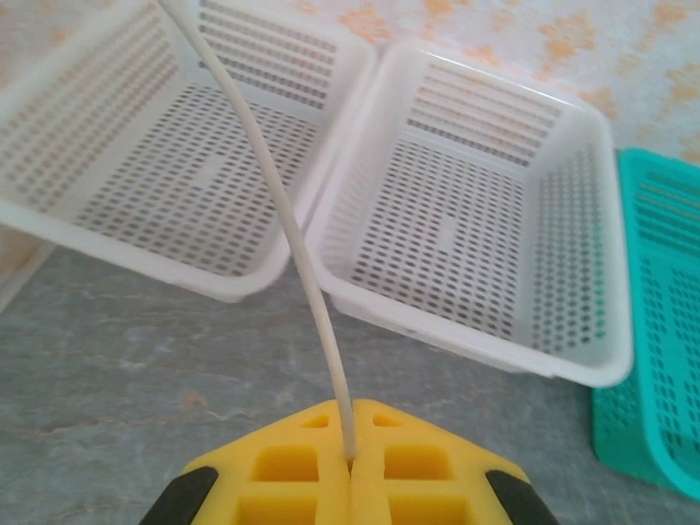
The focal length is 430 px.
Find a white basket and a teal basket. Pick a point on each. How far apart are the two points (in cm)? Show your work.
White basket: pixel (465, 230), depth ~ 48.7 cm
Teal basket: pixel (648, 416), depth ~ 29.6 cm
Offset across the image ~ 16.2 cm
Depth offset = 48.7 - 29.6 = 19.1 cm
Straight-line distance = sqrt(offset across the image**2 + depth offset**2) = sqrt(16.2**2 + 19.1**2) = 25.0 cm
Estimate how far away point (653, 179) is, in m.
0.474
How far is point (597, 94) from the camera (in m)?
0.489
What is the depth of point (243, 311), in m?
0.395
